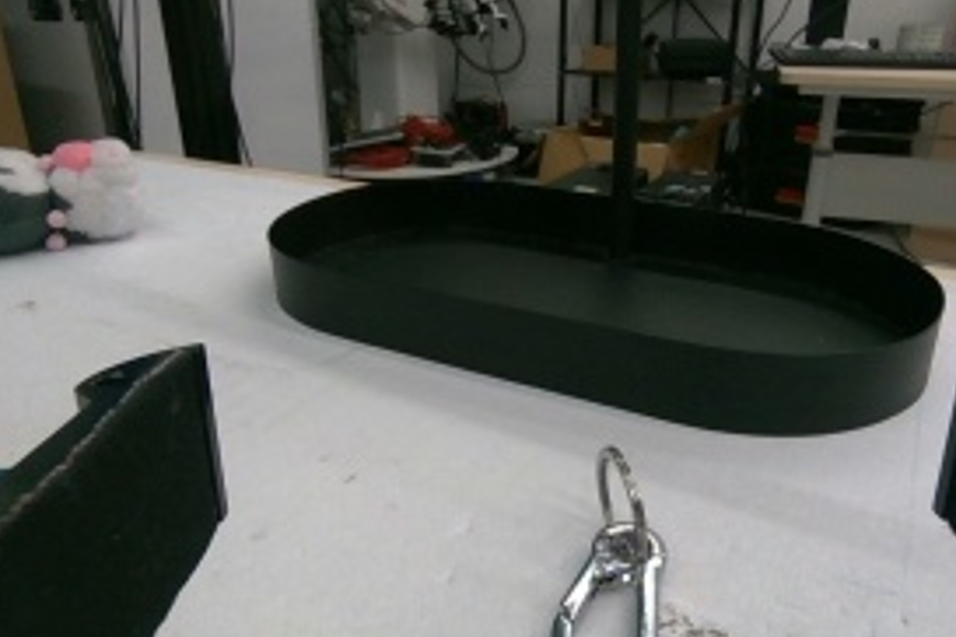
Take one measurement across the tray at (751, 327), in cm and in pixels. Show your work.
Real size ~ 25.0 cm
Edges: (274, 257), (929, 351)
Apparent size = sqrt((929 - 274)**2 + (351 - 257)**2) = 662 px
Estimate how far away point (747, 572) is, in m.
0.19
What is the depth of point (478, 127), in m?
3.37
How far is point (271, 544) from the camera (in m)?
0.20
